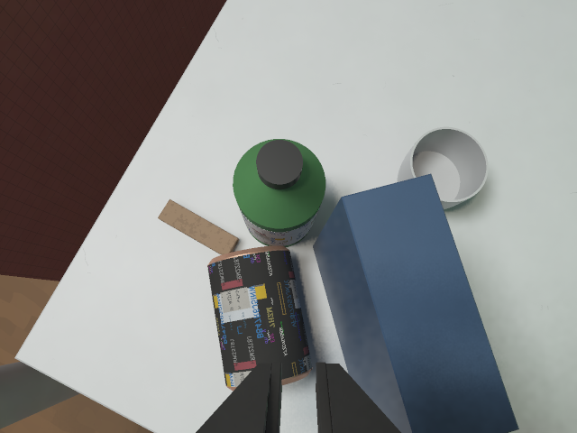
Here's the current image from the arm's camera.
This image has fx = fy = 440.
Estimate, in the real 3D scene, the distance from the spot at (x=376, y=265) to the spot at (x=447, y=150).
Approximately 25.5 cm
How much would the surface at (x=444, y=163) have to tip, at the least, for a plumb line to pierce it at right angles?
Approximately 0 deg
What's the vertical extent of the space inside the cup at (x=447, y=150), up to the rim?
Approximately 5.1 cm
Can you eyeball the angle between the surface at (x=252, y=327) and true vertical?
Approximately 83 deg
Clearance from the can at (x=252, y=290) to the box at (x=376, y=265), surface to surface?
Approximately 2.5 cm
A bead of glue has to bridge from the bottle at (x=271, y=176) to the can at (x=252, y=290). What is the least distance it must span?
Approximately 0.4 cm
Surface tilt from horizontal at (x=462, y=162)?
Approximately 85 deg
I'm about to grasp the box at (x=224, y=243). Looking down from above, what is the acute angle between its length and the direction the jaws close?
Approximately 29 deg
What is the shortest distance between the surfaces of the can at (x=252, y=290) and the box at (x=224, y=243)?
Approximately 0.3 cm
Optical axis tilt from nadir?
Approximately 11 deg
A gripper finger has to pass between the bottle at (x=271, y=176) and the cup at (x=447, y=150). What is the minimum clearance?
Approximately 8.5 cm
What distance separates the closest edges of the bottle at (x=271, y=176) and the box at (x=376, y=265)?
Approximately 1.2 cm
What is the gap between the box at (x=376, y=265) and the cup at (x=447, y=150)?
Approximately 5.2 cm
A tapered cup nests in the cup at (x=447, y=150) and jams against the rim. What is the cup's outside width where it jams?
Approximately 6.6 cm
